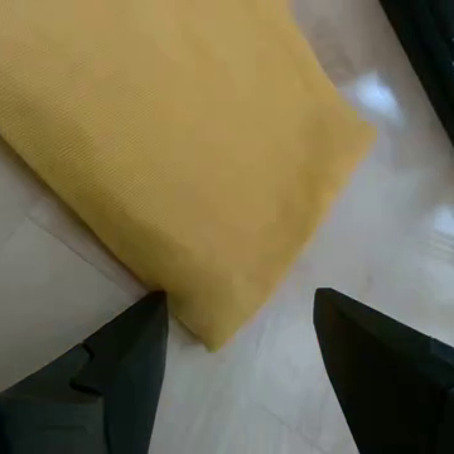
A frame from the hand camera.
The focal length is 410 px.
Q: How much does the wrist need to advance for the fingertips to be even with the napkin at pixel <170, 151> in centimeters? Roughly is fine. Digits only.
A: 3
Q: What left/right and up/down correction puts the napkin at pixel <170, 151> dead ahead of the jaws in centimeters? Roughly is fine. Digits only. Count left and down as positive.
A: 2, -4
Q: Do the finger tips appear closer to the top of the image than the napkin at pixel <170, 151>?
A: no
